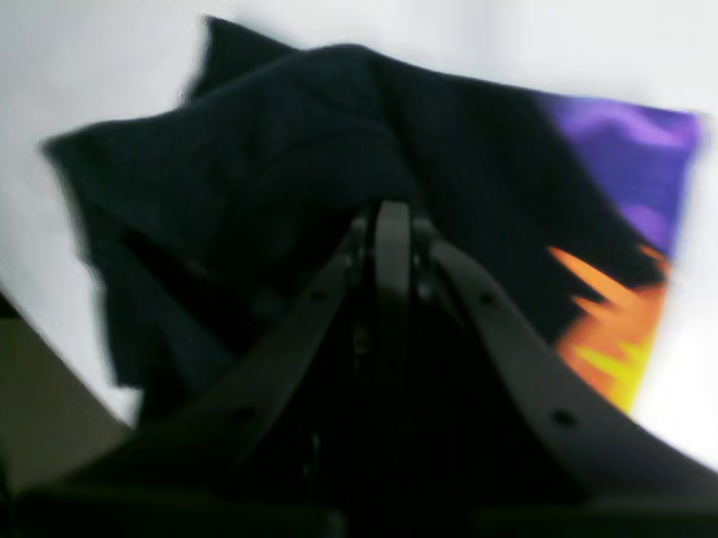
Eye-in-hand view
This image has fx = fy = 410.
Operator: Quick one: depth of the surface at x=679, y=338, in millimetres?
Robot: About 134 mm.
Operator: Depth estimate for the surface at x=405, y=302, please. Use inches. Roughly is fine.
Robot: The camera is 4 in from the surface at x=405, y=302.
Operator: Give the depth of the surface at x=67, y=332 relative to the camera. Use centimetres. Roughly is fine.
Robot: Looks like 27 cm.
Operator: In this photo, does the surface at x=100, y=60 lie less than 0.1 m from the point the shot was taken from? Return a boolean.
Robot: false
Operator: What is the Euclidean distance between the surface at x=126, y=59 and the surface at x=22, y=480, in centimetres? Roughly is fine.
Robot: It comes to 183 cm.
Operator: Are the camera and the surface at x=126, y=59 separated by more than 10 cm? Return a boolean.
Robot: true
